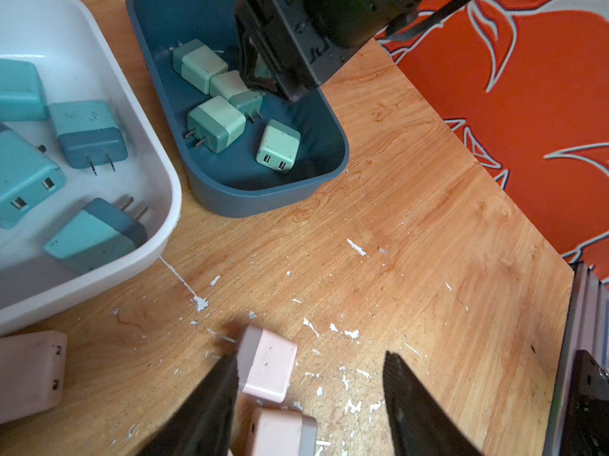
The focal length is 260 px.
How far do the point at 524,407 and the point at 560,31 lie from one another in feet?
1.741

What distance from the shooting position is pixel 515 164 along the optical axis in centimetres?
51.8

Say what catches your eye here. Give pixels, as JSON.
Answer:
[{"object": "white bin", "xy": [159, 220]}]

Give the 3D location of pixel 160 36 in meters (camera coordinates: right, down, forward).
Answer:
(-0.154, -0.194, 0.271)

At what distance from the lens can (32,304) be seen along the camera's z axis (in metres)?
0.127

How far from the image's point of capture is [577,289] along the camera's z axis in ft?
1.506

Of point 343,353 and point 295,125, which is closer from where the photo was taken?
point 343,353

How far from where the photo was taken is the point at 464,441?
0.198 feet

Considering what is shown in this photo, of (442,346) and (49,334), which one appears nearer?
(49,334)

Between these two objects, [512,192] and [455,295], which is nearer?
[455,295]

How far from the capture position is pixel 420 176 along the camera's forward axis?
404 mm

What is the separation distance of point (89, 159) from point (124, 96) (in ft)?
0.189

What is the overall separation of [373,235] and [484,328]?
0.594 feet

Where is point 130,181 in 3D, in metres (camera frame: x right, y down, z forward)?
(-0.152, -0.038, 0.224)

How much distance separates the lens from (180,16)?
271 millimetres

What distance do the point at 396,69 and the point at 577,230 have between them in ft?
1.527

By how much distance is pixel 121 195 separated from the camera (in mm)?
218

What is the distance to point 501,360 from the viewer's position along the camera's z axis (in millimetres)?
315
